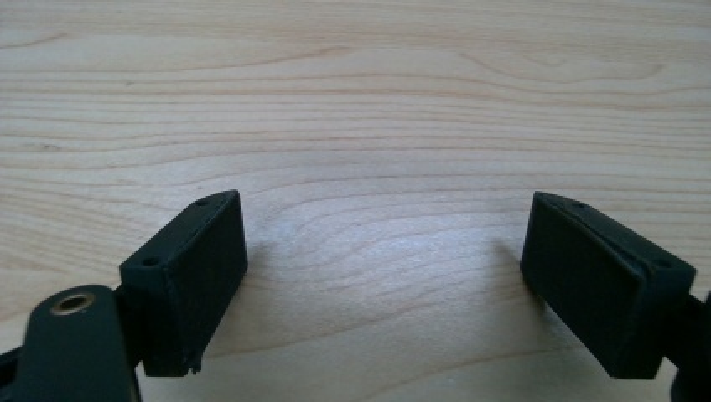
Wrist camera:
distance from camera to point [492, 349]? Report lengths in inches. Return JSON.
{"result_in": 3.6}
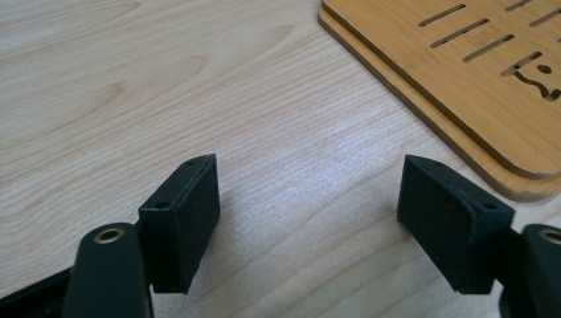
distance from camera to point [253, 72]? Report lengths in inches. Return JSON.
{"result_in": 5.6}
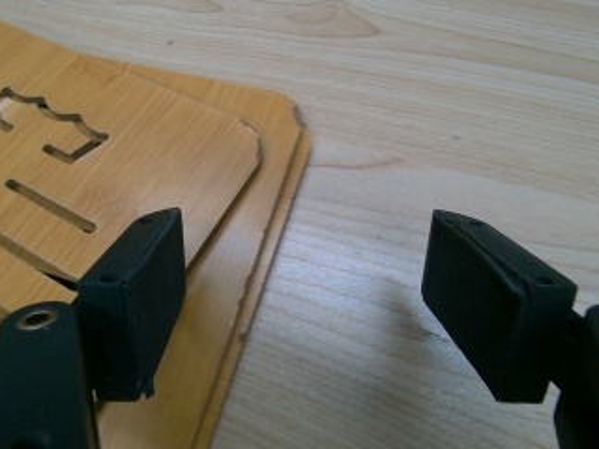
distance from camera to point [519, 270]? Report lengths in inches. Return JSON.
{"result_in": 2.8}
